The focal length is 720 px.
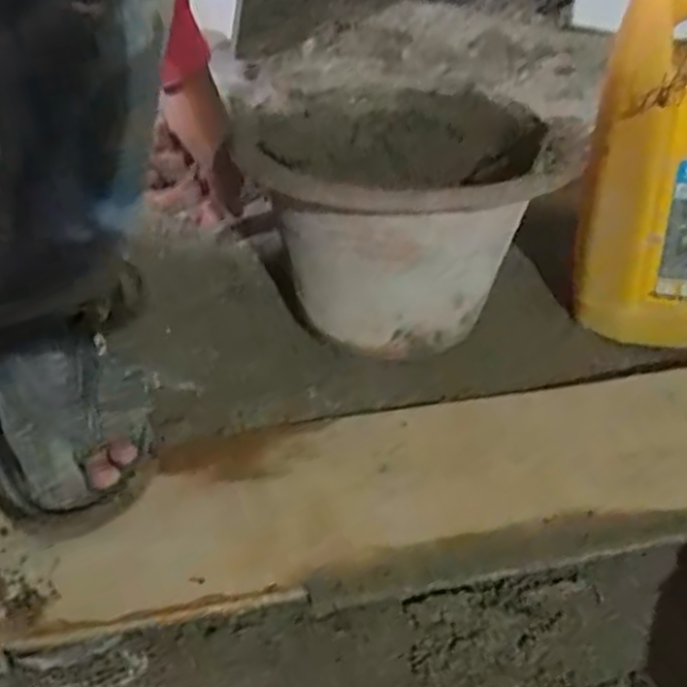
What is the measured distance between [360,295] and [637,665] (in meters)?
0.30

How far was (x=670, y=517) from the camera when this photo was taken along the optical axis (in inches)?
17.67

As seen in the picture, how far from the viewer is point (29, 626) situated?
0.40 metres

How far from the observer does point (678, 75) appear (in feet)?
1.67

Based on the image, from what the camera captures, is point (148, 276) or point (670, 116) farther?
point (148, 276)

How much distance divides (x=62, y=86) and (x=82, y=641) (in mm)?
301

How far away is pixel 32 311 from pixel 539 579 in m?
0.37

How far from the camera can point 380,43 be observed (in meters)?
1.28

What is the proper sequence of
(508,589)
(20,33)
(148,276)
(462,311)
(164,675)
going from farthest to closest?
(148,276) > (462,311) > (508,589) > (164,675) > (20,33)

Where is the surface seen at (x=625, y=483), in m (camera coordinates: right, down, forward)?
(0.189, 0.094, 0.484)

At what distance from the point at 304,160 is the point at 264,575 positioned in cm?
28.0

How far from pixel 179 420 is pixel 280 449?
8.1cm

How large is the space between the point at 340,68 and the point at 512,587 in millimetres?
881

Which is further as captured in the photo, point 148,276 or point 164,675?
point 148,276

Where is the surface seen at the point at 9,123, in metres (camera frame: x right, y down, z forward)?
(-0.184, -0.121, 0.397)

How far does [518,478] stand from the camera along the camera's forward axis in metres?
0.49

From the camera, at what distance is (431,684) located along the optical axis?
39.3 cm

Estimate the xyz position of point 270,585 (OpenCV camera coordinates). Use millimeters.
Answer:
(-43, 141, 421)

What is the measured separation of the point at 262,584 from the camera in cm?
42.2

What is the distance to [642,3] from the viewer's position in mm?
514

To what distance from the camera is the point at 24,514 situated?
1.441 ft

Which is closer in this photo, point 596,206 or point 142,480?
point 142,480

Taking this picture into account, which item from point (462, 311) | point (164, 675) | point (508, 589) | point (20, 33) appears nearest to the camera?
point (20, 33)
